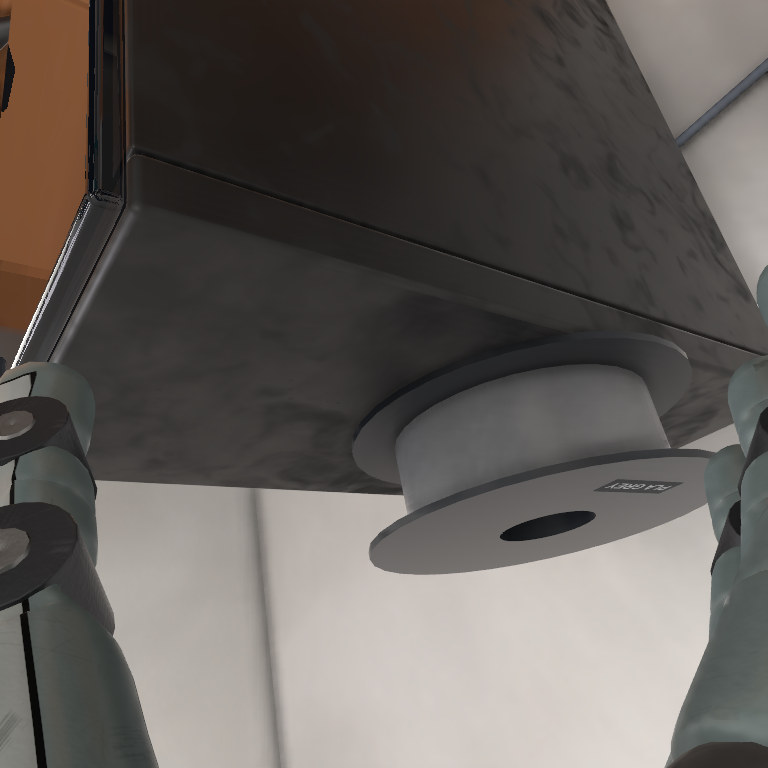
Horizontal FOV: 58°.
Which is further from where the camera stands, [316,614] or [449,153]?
[316,614]

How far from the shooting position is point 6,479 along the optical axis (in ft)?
0.32

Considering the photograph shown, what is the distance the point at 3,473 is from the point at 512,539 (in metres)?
0.34

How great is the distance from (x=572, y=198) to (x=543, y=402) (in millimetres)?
129

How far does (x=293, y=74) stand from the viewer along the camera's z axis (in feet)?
0.93

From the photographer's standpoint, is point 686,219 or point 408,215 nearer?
point 408,215

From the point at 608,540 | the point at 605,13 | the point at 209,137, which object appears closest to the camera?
the point at 209,137

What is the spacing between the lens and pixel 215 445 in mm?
365

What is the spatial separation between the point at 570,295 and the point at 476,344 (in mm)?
57

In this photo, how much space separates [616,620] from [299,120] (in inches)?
20.61

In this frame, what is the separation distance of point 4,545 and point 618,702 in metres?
0.63

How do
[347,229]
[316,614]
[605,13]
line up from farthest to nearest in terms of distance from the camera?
[316,614], [605,13], [347,229]

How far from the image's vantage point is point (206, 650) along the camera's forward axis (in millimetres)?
1044

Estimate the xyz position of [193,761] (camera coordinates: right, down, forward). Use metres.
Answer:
(-0.267, 0.529, 0.964)

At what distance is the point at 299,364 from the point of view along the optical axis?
0.993ft

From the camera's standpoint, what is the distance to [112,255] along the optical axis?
0.22 meters

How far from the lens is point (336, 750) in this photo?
922 mm

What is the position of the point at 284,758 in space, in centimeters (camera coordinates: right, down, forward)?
(-14.8, 55.8, 102.4)

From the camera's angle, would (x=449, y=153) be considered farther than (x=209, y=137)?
Yes

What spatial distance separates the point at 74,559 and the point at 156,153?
170 millimetres

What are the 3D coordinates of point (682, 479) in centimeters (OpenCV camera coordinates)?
(14.7, 4.7, 33.9)

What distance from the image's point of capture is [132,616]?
1.00m

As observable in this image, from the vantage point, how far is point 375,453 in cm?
40.5
